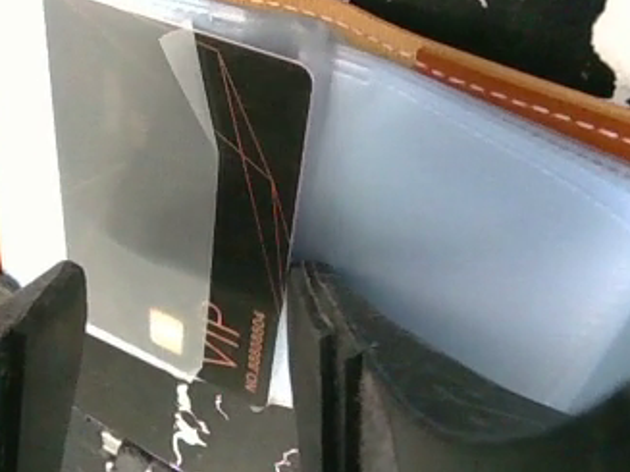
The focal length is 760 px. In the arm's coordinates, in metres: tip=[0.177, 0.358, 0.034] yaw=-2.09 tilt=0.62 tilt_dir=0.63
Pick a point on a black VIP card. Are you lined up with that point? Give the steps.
Black VIP card: pixel (180, 124)
Going straight down, the gripper lands at: (200, 260)
Error right in the picture: about -0.004 m
Error up in the picture: about 0.031 m
Picture right, in the arm's axes = (cos(yaw), sin(yaw)) = (cos(-2.09), sin(-2.09)) = (-0.496, -0.868)
Picture up, in the arm's axes = (-sin(yaw), cos(yaw)) = (0.868, -0.496)
Move = error right * picture right + error up * picture up = -0.004 * (-0.496, -0.868) + 0.031 * (0.868, -0.496) = (0.029, -0.012) m
New position = tip + move = (0.177, 0.358) + (0.029, -0.012) = (0.206, 0.346) m
Distance to move = sqrt(0.029^2 + (-0.012)^2) = 0.031 m
Lined up (within 0.02 m)? 0.031 >= 0.02, so no
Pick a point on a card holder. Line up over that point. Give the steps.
Card holder: pixel (575, 245)
Going straight down, the gripper lands at: (200, 260)
Error right in the picture: about 0.064 m
Error up in the picture: about 0.030 m
Picture right, in the arm's axes = (cos(yaw), sin(yaw)) = (cos(-2.09), sin(-2.09)) = (-0.496, -0.868)
Picture up, in the arm's axes = (-sin(yaw), cos(yaw)) = (0.868, -0.496)
Move = error right * picture right + error up * picture up = 0.064 * (-0.496, -0.868) + 0.030 * (0.868, -0.496) = (-0.006, -0.070) m
New position = tip + move = (0.177, 0.358) + (-0.006, -0.070) = (0.171, 0.288) m
Distance to move = sqrt((-0.006)^2 + (-0.070)^2) = 0.070 m
Already lined up (within 0.02 m)? 0.070 >= 0.02, so no
